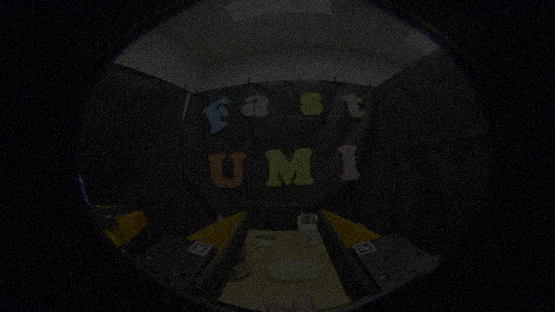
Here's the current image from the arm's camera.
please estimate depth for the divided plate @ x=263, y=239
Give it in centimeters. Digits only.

72.5

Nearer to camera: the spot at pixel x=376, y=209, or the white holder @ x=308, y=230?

white holder @ x=308, y=230

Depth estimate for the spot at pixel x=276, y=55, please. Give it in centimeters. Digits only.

135.2

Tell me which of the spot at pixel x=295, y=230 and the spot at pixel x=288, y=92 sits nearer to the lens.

spot at pixel x=295, y=230

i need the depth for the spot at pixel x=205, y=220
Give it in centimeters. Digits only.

96.8

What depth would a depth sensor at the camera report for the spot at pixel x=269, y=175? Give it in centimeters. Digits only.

104.5

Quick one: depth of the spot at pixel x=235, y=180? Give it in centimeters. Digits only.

102.0

